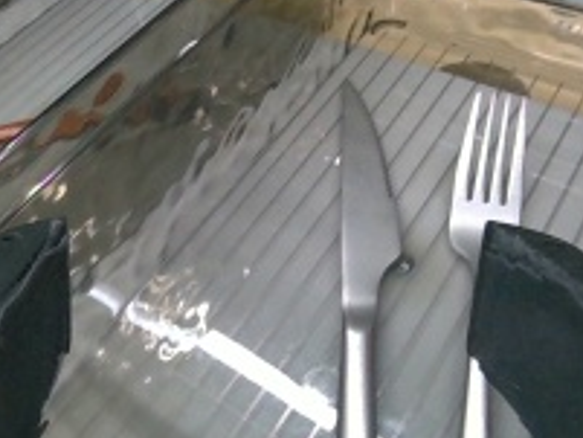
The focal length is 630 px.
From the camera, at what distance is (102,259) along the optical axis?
8.62 inches

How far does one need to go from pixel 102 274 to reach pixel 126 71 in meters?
0.074

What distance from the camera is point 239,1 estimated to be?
9.16 inches

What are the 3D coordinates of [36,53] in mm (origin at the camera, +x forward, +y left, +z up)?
(321, 137, 89)

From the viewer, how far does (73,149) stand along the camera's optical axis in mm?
190

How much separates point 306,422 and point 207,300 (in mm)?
55

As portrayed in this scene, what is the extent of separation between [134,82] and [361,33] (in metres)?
0.143

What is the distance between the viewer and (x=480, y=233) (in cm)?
23.8

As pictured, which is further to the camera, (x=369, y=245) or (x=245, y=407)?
(x=369, y=245)

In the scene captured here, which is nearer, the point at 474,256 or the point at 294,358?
the point at 294,358

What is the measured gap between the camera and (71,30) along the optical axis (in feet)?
1.093

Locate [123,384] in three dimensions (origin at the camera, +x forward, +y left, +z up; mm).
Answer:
(208, 57, -56)

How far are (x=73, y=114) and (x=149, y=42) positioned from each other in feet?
0.120

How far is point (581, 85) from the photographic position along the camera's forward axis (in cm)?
28.5

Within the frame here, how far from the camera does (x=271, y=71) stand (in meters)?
0.261

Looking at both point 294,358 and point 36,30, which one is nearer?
point 294,358

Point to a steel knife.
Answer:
(366, 224)

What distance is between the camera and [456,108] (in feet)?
0.919
